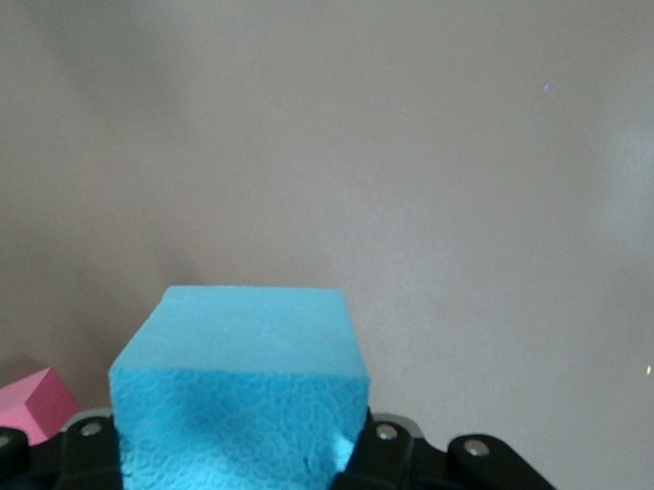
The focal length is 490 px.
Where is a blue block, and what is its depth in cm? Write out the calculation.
Location: (240, 388)
Edge pixels: (111, 400), (367, 400)
Span in the image = 367 - 111 = 256 px
Actual span ≈ 5.9 cm
Distance = focal length · actual span / span in the image = 490 · 5.9 / 256 = 11.3 cm
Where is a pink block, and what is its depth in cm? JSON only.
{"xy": [34, 404], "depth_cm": 42.6}
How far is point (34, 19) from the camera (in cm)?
38.9
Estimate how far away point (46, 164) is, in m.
0.420
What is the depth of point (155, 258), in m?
0.449
